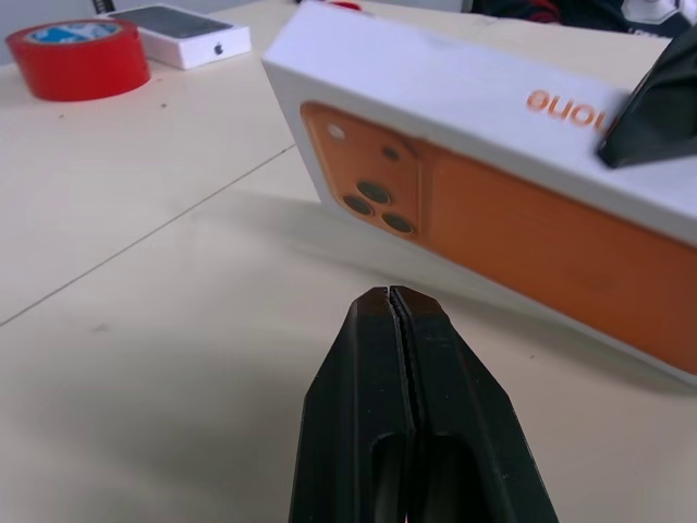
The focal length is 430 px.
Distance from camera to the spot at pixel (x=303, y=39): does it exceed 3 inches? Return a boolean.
true
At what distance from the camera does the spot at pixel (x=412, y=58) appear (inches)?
5.2 inches
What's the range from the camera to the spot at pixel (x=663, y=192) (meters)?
0.105 meters
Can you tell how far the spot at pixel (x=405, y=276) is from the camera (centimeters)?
20.9 centimeters
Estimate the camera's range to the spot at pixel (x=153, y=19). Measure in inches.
19.9 inches
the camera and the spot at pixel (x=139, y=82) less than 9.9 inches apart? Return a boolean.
false
